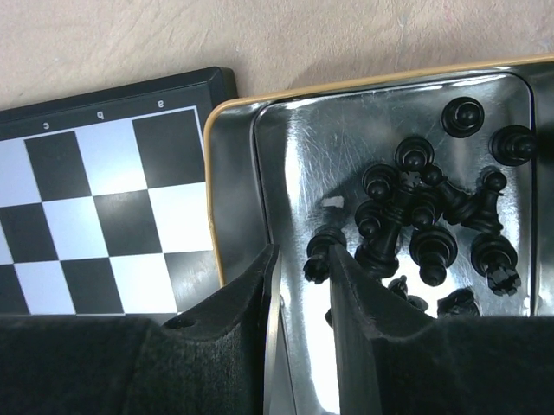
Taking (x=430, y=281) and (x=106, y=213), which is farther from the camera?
(x=106, y=213)

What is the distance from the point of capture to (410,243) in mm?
156

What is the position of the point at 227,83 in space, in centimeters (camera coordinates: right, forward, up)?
(-2.1, 16.2, 5.3)

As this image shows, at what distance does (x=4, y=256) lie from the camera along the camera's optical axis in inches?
8.48

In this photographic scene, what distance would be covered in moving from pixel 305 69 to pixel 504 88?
79 millimetres

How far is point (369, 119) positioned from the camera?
0.15m

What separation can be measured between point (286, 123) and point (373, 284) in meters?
0.09

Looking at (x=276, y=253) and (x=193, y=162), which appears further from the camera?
(x=193, y=162)

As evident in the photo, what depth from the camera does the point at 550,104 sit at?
12.1 cm

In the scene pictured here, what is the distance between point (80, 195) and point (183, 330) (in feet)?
0.48

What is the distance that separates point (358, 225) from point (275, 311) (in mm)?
55

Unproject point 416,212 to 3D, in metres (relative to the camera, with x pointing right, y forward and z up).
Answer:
(0.054, 0.141, -0.002)

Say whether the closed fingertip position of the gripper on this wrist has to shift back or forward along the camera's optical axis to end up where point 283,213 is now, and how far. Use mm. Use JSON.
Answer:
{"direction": "forward", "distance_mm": 27}

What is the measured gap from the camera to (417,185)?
146mm

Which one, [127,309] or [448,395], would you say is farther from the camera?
[127,309]

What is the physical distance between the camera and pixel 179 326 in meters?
0.07

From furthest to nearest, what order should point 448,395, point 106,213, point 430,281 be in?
point 106,213 → point 430,281 → point 448,395

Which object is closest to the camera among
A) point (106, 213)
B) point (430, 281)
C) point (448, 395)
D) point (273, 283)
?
point (448, 395)

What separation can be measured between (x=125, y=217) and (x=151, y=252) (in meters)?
0.02

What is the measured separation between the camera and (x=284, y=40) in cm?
16.0

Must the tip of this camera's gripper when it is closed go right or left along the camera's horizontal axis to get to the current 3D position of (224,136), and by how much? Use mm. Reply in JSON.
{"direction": "left", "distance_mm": 29}

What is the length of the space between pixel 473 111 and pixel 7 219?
23.1 cm

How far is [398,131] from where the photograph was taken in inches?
5.97

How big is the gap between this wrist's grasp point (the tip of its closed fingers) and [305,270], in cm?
2.1

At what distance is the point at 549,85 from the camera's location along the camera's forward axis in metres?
0.12

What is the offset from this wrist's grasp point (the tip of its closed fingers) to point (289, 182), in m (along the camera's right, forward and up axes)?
(-0.005, 0.022, 0.029)

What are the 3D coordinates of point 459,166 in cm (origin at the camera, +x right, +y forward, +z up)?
(7.4, 14.6, 1.7)
